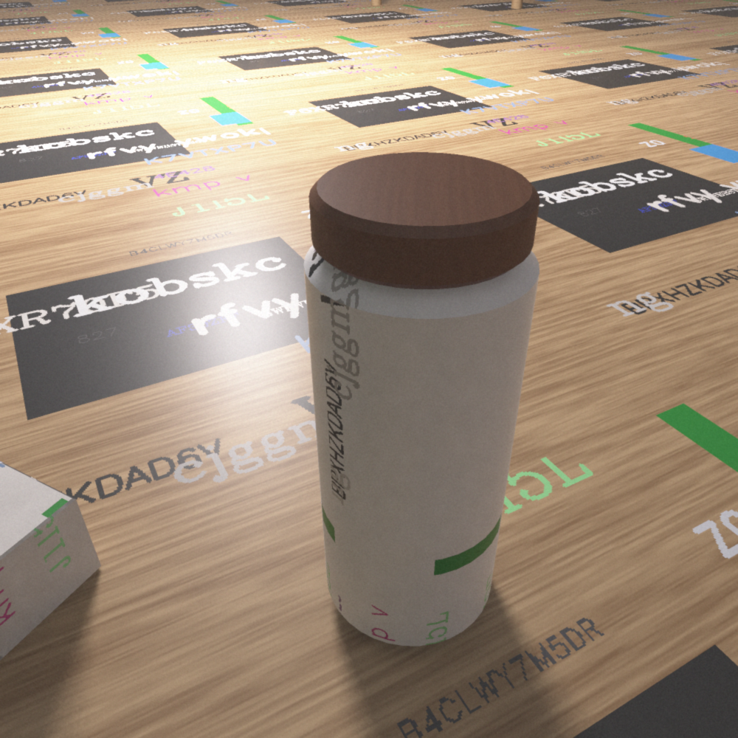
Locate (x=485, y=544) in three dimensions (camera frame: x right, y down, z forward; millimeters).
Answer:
(36, 54, 202)

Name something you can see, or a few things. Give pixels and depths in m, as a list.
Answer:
- jar (417,380): 0.155 m

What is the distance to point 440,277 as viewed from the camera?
142 millimetres

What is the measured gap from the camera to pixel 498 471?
0.186m

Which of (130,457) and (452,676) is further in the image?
(130,457)

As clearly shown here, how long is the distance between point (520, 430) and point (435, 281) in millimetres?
190

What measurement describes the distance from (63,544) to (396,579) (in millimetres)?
122

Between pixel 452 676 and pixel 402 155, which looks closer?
pixel 402 155

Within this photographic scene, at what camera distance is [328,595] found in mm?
241

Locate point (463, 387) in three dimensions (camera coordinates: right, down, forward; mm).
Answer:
(23, 5, 158)

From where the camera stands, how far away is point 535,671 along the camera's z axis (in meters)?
0.216

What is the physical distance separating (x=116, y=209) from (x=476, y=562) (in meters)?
0.479

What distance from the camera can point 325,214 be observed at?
0.147 meters

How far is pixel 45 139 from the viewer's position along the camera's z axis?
74.0 cm

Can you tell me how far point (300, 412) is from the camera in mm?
329

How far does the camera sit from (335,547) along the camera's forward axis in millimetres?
209

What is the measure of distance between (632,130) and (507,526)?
632mm
